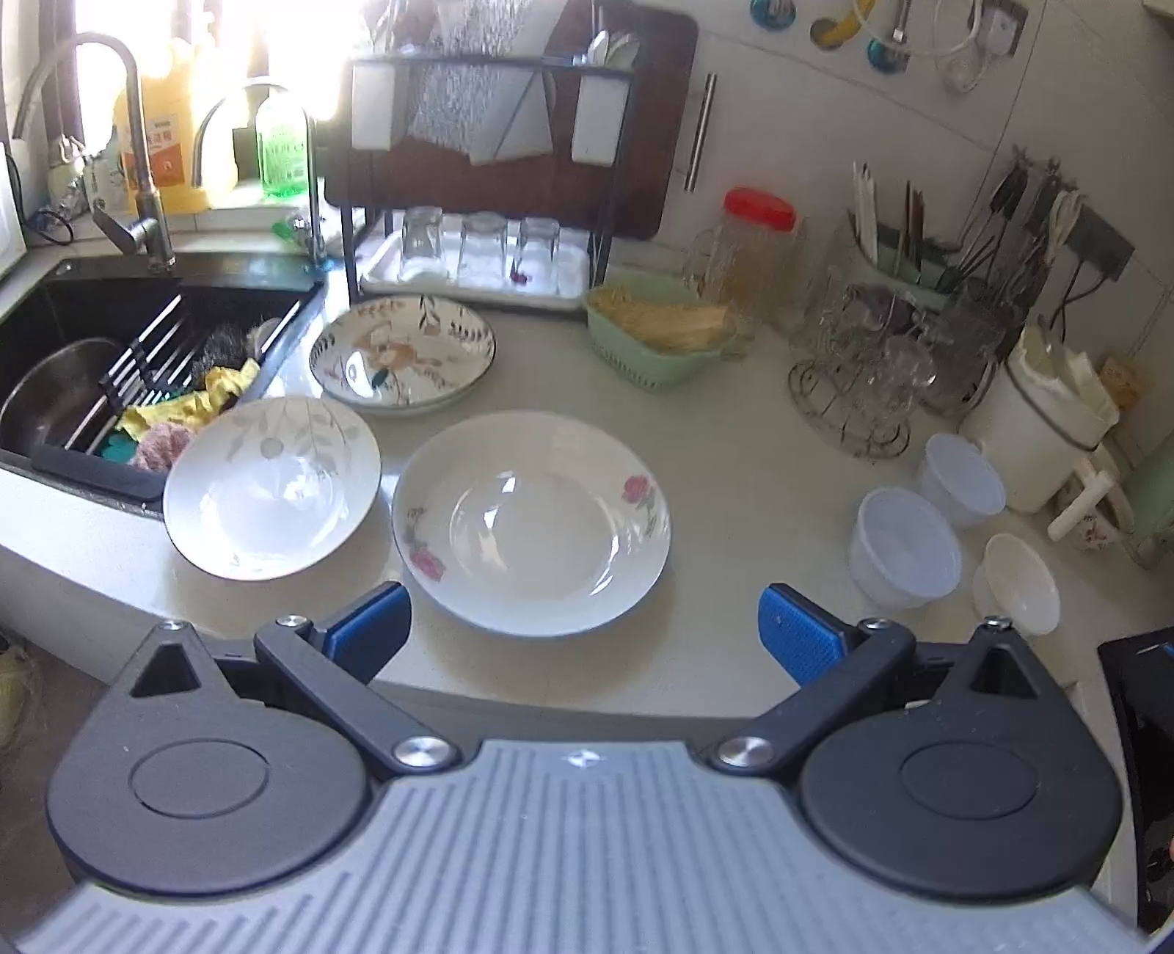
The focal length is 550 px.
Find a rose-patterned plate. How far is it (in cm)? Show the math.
Position in the image: (533, 519)
Opposite edges: (392, 514), (672, 534)
Size in pixels = sqrt((672 - 392)^2 + (534 - 514)^2) = 281 px
Physical size ≈ 20.4 cm
Distance = focal length * physical size / size in pixels = 550 * 20.4 / 281 = 39.9 cm
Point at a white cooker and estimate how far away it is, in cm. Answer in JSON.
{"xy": [1043, 434], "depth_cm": 46.4}
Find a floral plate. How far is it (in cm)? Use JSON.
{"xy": [402, 357], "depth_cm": 53.2}
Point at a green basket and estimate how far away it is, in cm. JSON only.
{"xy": [657, 335], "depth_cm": 53.4}
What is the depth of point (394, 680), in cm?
32.5
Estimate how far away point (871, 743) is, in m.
0.056
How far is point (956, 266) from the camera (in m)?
0.616
